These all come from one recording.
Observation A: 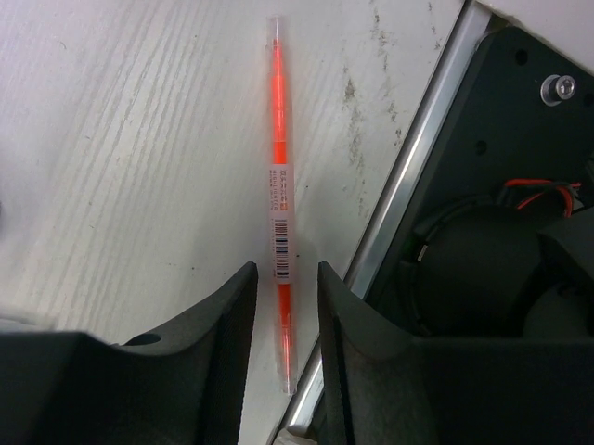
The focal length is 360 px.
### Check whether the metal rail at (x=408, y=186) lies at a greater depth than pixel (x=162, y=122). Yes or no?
Yes

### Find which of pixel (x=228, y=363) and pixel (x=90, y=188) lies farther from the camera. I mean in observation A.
Looks like pixel (x=90, y=188).

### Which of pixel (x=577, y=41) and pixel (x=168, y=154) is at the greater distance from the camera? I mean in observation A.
Pixel (x=577, y=41), I'd say.

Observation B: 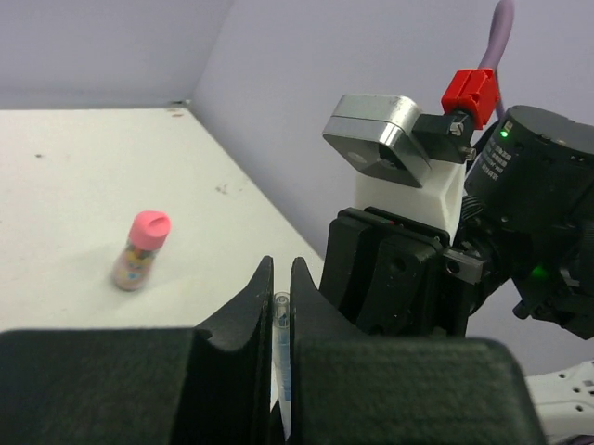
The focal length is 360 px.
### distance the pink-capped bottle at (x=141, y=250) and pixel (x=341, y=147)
Around 34.5 centimetres.

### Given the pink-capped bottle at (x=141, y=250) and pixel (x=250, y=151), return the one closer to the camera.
The closer one is the pink-capped bottle at (x=141, y=250).

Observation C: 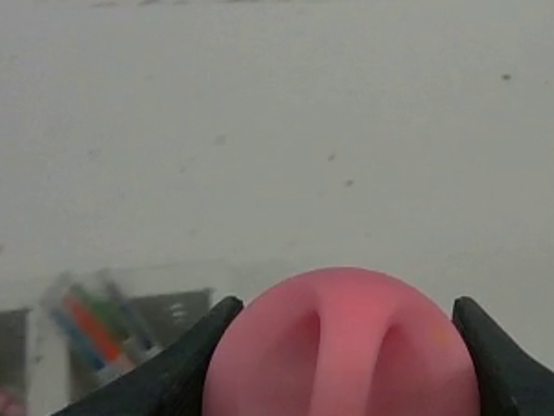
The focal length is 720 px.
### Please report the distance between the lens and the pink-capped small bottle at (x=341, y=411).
The camera is 9.7 centimetres from the pink-capped small bottle at (x=341, y=411).

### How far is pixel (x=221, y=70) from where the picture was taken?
62.5 centimetres.

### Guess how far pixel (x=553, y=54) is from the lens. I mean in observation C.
It's 65.9 centimetres away.

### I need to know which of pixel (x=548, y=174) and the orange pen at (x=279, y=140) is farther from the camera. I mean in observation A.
Looks like pixel (x=548, y=174).

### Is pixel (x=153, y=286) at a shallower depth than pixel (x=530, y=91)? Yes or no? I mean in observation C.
Yes

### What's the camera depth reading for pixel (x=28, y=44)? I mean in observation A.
Looks like 12.2 centimetres.

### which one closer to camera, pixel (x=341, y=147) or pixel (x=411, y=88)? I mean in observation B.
Pretty sure it's pixel (x=341, y=147).

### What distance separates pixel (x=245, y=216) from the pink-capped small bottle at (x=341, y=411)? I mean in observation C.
My estimate is 46.8 centimetres.

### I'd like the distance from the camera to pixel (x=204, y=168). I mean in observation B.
About 75.6 centimetres from the camera.

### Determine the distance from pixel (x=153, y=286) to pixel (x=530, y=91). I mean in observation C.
Around 41.1 centimetres, point to point.

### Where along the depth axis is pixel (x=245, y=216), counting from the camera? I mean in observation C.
Pixel (x=245, y=216) sits about 56.3 centimetres away.

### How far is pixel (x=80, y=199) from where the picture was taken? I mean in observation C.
I'd say 56.1 centimetres.

